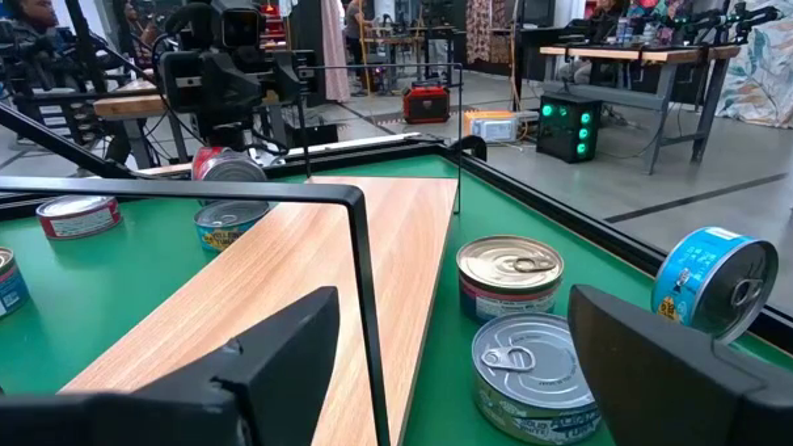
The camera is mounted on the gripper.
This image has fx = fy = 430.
Prompt: Robot, how far are your fingertips from the blue-labelled tin at pixel [716, 277]?
Response: 9.6 in

